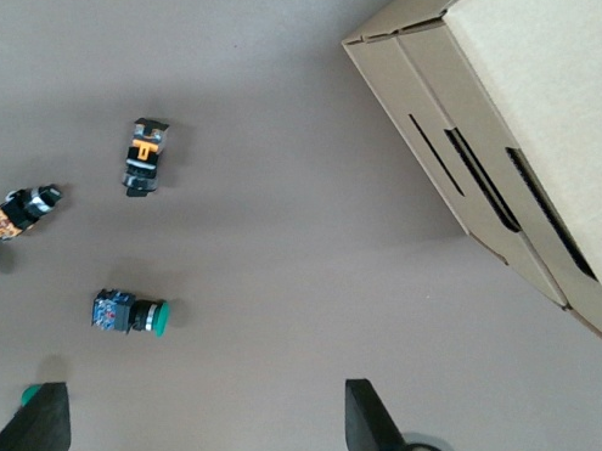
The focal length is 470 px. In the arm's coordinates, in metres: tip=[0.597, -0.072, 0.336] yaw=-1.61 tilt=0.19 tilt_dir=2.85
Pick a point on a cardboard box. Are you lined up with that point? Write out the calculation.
Cardboard box: pixel (527, 107)
Going straight down, the gripper lands at: (240, 180)
Offset right in the picture: about 0.140 m
Offset up in the picture: about 0.091 m
Picture right, in the arm's axes = (cos(yaw), sin(yaw)) = (cos(-1.61), sin(-1.61)) = (-0.039, -0.999)
Picture up, in the arm's axes = (-sin(yaw), cos(yaw)) = (0.999, -0.039)
Move = offset right * picture right + offset up * picture up = 0.140 * (-0.039, -0.999) + 0.091 * (0.999, -0.039) = (0.085, -0.143) m
Goal = tip + move = (0.597, -0.072) + (0.085, -0.143) = (0.682, -0.215) m
Distance to move = sqrt(0.085^2 + (-0.143)^2) = 0.166 m
Lined up (within 0.02 m)? 0.166 >= 0.02, so no
